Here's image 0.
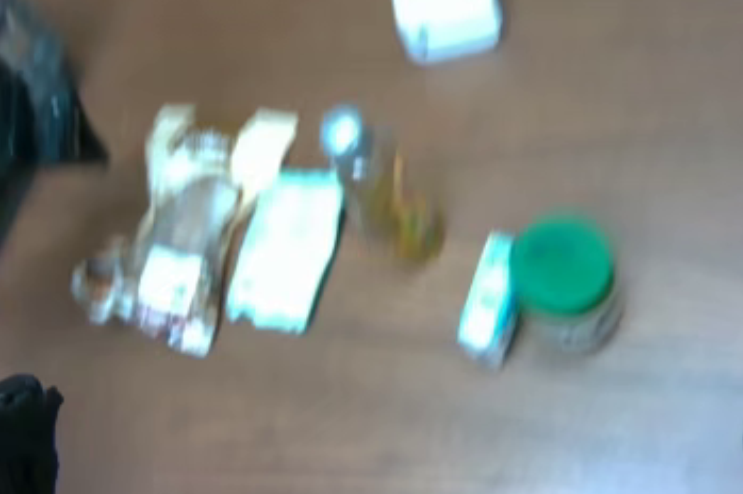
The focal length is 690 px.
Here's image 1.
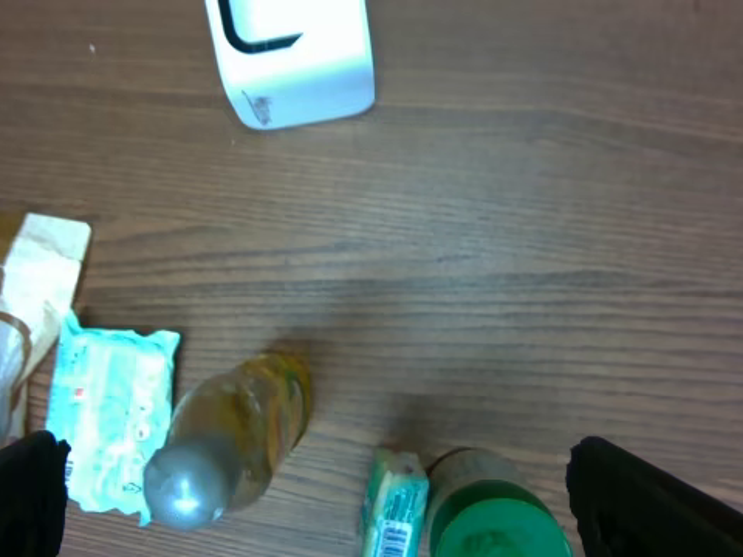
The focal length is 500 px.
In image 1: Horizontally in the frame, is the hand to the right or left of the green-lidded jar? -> left
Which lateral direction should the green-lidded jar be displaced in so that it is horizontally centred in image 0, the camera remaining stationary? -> left
